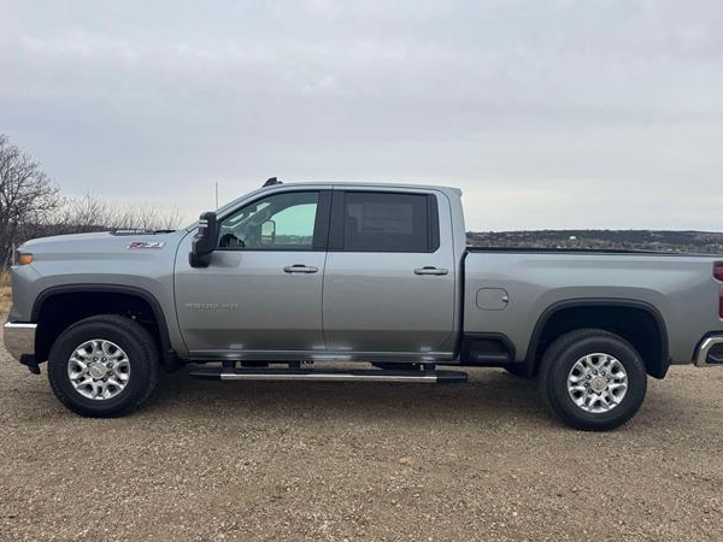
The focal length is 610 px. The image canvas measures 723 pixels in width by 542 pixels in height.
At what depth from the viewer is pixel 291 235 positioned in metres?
4.98

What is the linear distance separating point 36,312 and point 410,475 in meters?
3.20

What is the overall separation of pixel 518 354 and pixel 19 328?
399 cm

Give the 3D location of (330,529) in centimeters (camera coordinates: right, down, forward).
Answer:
(-16, 137, 323)

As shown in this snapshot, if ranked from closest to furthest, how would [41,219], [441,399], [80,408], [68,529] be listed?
1. [68,529]
2. [80,408]
3. [441,399]
4. [41,219]

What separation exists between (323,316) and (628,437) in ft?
8.51

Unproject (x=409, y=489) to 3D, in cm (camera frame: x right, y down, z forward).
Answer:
(29, 133, 371)

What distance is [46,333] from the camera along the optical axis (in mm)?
5094

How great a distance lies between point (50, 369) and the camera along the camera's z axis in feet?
15.8

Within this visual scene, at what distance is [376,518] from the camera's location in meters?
3.36

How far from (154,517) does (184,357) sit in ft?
6.05

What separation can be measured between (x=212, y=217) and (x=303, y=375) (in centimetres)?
141

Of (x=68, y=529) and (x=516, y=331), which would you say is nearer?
(x=68, y=529)

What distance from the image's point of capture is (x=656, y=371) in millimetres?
5080

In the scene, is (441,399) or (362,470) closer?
(362,470)

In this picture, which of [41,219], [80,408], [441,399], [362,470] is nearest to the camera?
[362,470]

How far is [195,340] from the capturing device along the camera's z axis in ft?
16.2

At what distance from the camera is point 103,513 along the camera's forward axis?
3337mm

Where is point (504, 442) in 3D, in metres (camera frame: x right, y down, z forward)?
(1.08, 1.29, 4.59)

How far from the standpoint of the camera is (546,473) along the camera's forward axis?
158 inches

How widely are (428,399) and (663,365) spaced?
2.04 meters

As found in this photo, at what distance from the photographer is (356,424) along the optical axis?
4.89 meters

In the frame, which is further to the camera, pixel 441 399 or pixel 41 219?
pixel 41 219
